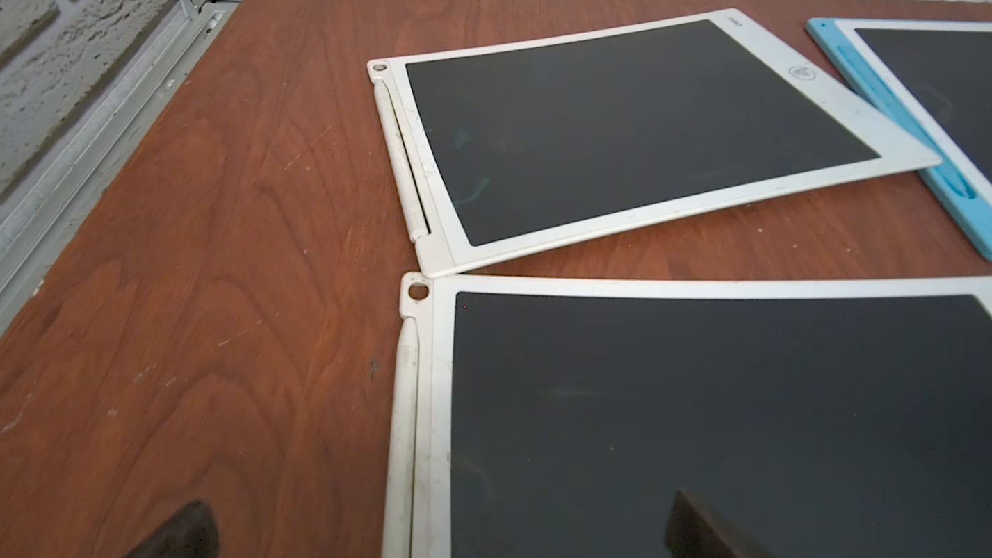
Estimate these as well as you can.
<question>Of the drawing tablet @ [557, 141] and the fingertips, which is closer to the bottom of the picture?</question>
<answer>the fingertips</answer>
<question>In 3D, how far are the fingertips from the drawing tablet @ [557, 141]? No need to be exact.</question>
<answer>0.18 metres</answer>
